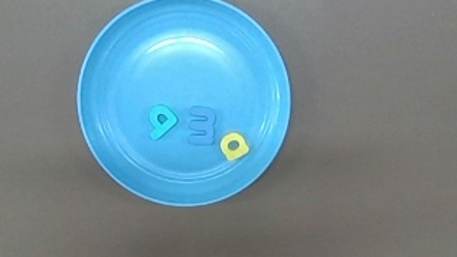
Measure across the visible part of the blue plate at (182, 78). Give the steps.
Actual size ~ 19.7 cm
Opposite edges: (78, 100), (290, 100)
Size in pixels = 290 - 78 = 212 px
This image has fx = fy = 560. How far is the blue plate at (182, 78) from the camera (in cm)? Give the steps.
Depth = focal length * actual size / size in pixels = 560 * 19.7 / 212 = 52.0 cm
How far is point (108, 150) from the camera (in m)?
0.534
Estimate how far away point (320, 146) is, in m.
0.555
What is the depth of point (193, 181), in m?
0.547
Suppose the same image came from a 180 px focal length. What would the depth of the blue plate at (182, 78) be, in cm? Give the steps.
Depth = focal length * actual size / size in pixels = 180 * 19.7 / 212 = 16.7 cm
